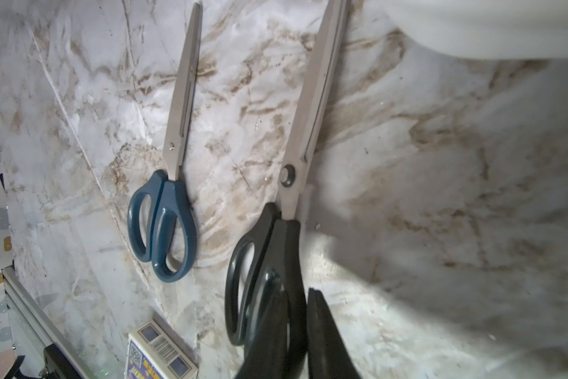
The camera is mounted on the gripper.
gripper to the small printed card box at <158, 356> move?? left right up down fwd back 106 millimeters left, 106 millimeters down and 35 millimeters forward.
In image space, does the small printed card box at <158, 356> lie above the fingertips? No.
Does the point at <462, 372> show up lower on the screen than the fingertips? Yes.
